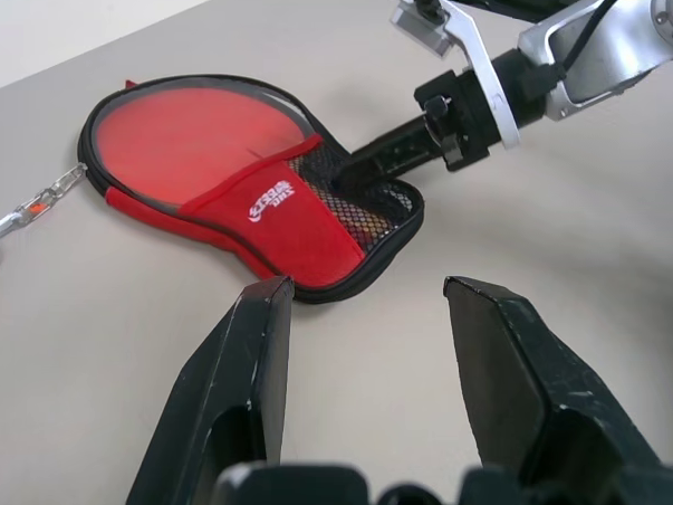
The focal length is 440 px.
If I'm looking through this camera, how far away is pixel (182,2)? 52.5 cm
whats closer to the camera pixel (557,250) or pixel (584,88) Pixel (584,88)
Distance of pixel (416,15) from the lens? 26.0 cm
